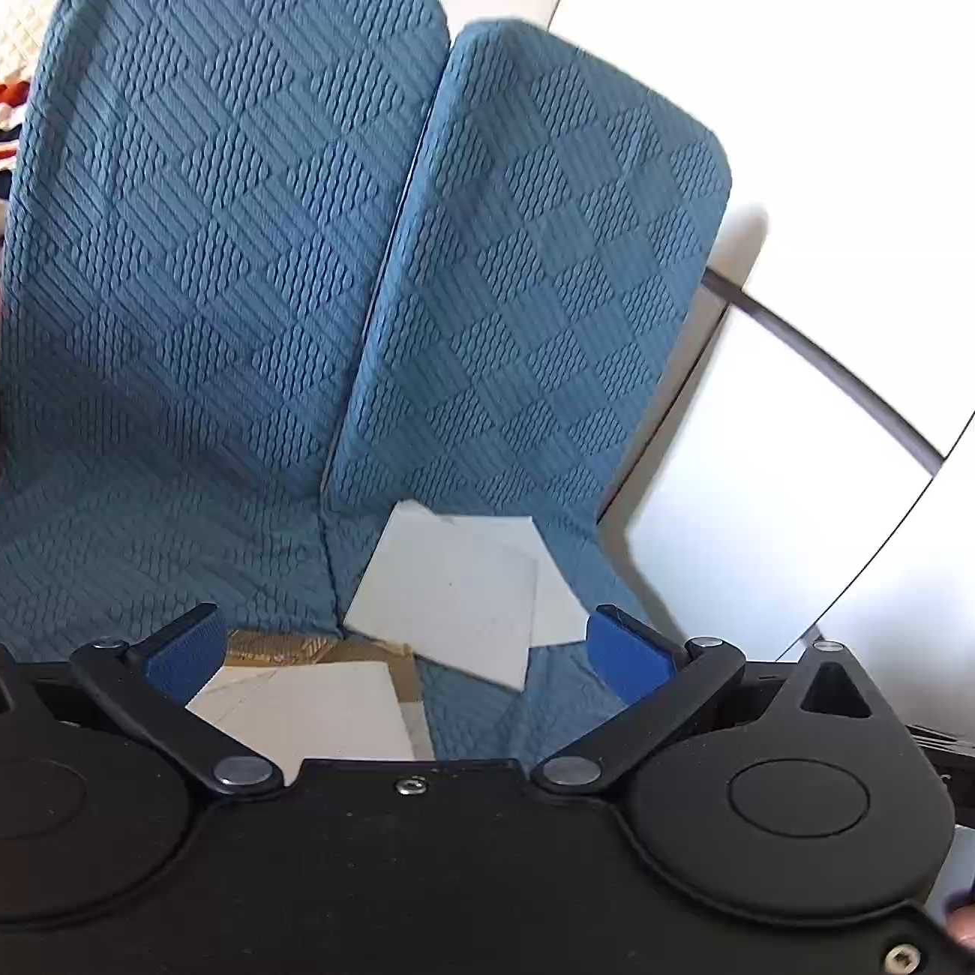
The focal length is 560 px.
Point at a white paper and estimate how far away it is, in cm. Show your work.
Position in the image: (443, 590)
Edge pixels: (371, 562), (531, 622)
Size in pixels = √((531 − 371)² + (622 − 562)²) = 171 px
Actual size ≈ 17.5 cm
Distance = focal length × actual size / size in pixels = 560 × 17.5 / 171 = 57.3 cm
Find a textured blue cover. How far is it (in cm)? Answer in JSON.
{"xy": [564, 208], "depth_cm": 48.4}
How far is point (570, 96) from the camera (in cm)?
42.1
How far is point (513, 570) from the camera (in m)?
0.609
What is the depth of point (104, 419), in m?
0.497
